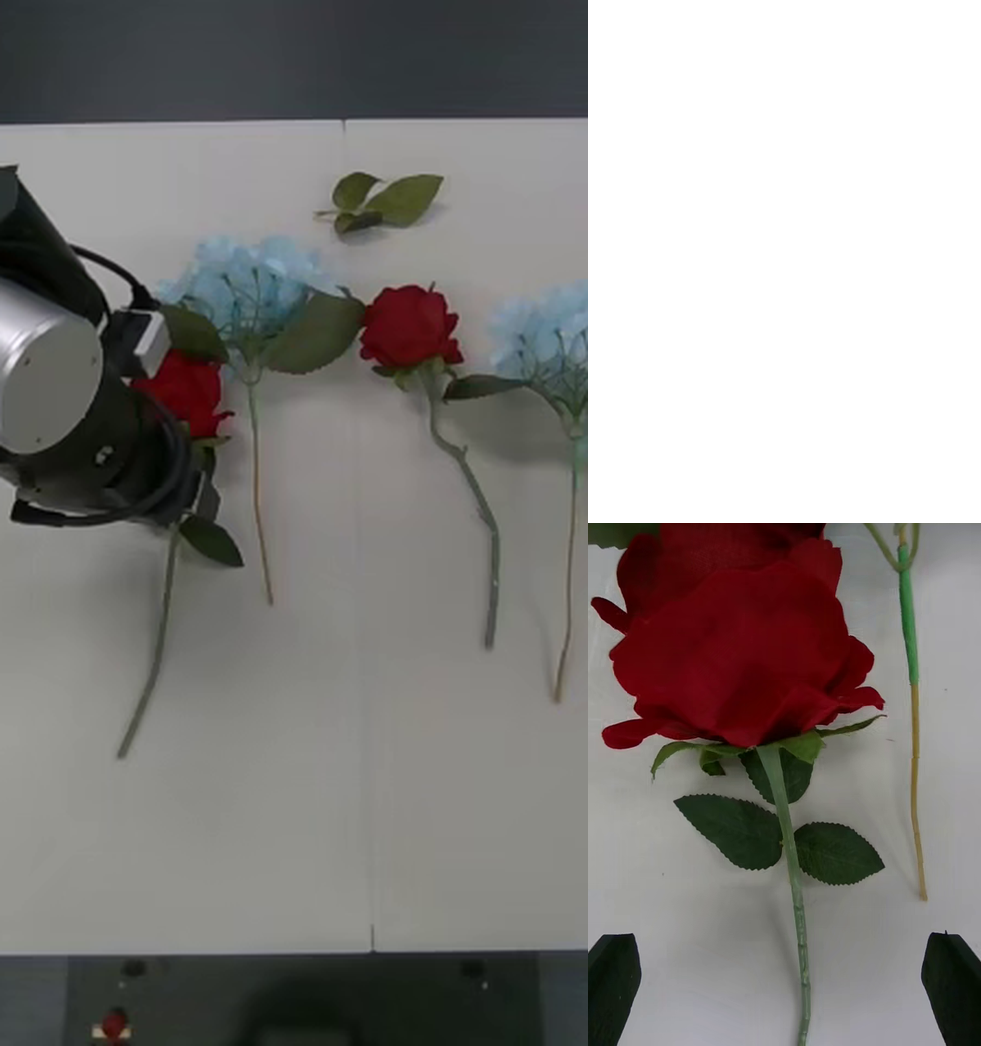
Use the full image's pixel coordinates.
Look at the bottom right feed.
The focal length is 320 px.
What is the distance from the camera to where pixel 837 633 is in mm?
82

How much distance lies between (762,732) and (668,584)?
4.4 centimetres

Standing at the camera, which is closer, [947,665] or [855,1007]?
[947,665]

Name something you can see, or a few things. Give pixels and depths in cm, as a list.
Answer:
- red rose (740, 646): 7.6 cm
- white bench (660, 916): 17.0 cm

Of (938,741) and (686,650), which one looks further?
(938,741)

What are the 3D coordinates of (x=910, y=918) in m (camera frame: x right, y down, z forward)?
(0.080, 0.084, 0.199)

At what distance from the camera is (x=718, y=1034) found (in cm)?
19.7

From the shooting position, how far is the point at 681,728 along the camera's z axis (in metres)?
0.102

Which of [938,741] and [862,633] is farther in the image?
[938,741]

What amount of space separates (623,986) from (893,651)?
0.564 ft

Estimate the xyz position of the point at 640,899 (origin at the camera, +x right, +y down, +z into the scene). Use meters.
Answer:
(-0.074, 0.060, 0.166)

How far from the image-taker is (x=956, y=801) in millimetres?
182

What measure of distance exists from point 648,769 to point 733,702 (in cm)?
8.0

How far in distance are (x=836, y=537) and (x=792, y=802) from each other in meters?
0.122

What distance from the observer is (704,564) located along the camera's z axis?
2.93 inches

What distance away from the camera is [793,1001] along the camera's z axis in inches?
7.87

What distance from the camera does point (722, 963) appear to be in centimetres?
18.4

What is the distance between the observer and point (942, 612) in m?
0.154
